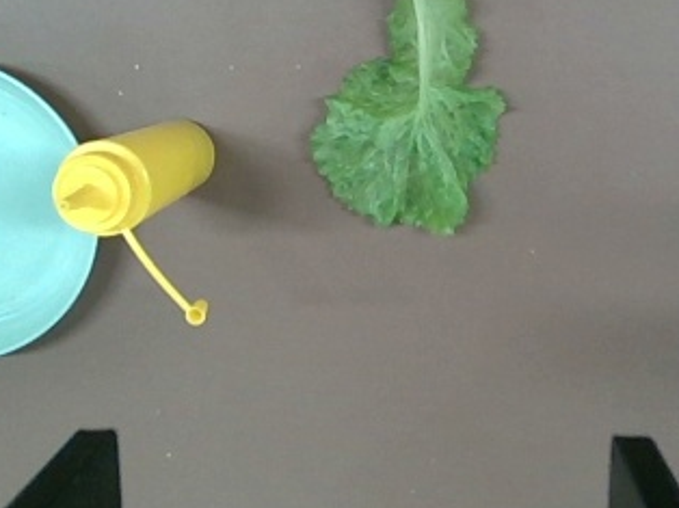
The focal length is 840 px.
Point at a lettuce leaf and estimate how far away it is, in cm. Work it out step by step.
Location: (405, 141)
Opposite edges: (364, 214), (471, 26)
Apparent span = √((471 − 364)² + (214 − 26)²) = 216 px
Real span ≈ 13.9 cm
Distance = focal length × real span / apparent span = 840 × 13.9 / 216 = 54.1 cm
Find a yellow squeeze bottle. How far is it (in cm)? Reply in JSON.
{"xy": [126, 178], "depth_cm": 39.6}
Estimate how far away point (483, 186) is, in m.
0.549
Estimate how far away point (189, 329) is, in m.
0.562
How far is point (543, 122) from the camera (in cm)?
54.3
